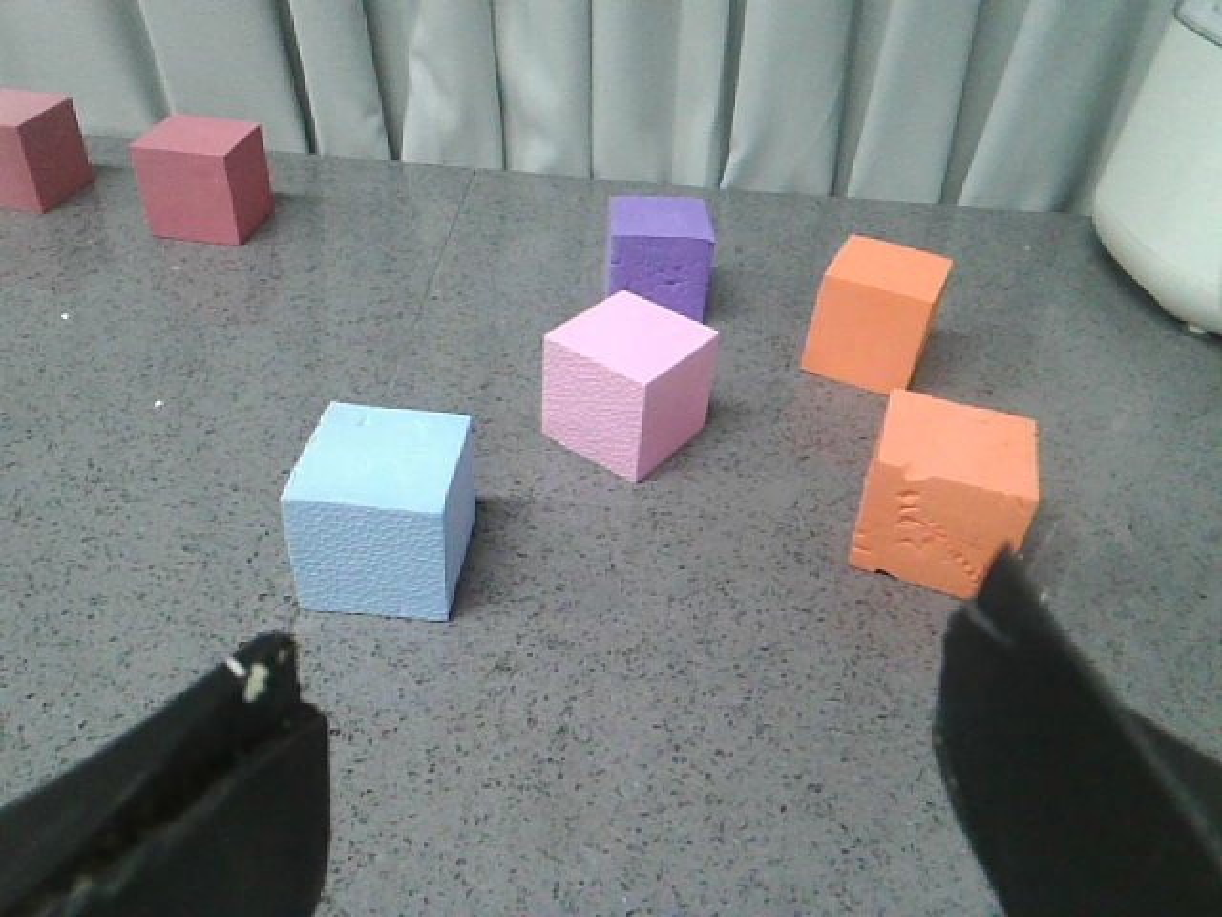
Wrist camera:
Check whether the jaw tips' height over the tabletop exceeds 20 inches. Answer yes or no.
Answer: no
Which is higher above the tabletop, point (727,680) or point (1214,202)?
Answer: point (1214,202)
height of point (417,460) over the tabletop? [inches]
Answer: about 2.3 inches
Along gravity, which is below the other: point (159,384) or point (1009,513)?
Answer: point (159,384)
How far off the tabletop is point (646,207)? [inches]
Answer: about 2.3 inches
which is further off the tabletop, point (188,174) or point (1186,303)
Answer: point (188,174)
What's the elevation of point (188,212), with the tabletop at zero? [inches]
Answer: about 0.8 inches
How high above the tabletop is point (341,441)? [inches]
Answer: about 2.3 inches
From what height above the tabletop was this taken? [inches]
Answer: about 11.5 inches
